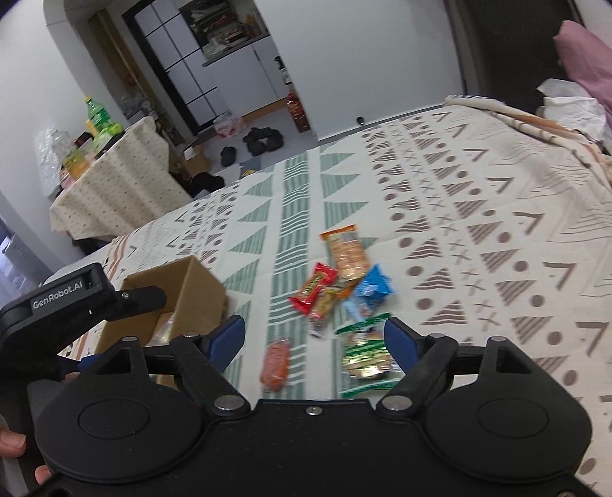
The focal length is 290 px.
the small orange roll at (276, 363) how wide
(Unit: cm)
Somewhere near 2.9 centimeters.

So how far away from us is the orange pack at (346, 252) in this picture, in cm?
It's about 34.9 centimeters away.

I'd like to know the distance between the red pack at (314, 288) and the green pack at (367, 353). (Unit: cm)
~11.3 centimeters

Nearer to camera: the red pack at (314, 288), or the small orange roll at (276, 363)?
The small orange roll is nearer the lens.

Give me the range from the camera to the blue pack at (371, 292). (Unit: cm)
About 28.7 centimeters from the camera.

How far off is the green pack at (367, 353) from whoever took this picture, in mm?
Roughly 252 millimeters from the viewpoint.

